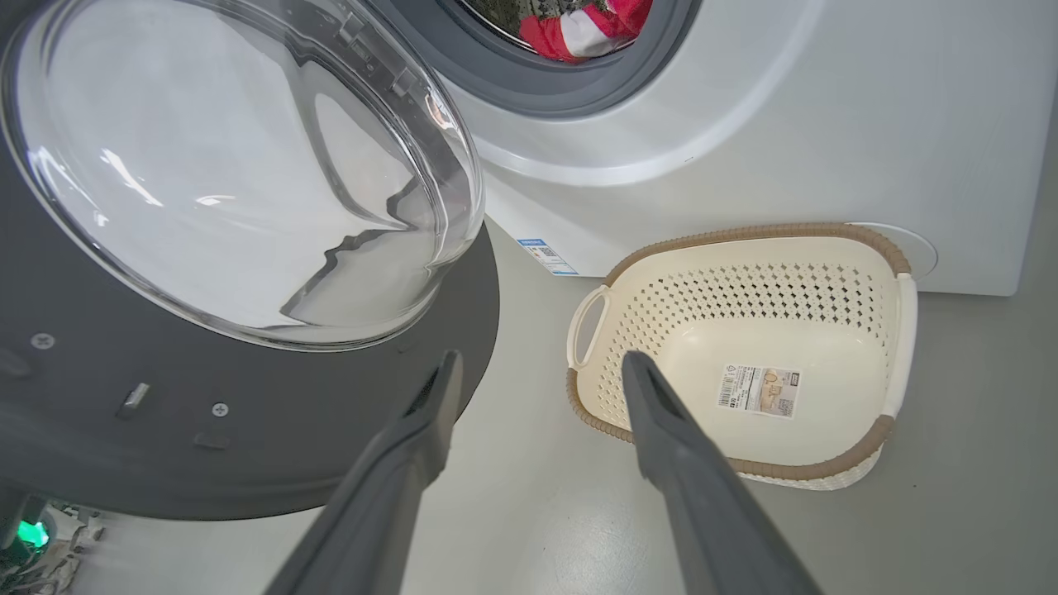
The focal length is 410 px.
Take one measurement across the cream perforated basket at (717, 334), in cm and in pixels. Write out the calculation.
Real size ≈ 30.7 cm
Edges: (579, 307), (908, 373)
Size in pixels = √((908 - 579)² + (373 - 307)²) = 336 px
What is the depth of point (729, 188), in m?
0.39
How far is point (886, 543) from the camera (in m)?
0.35
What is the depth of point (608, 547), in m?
0.51
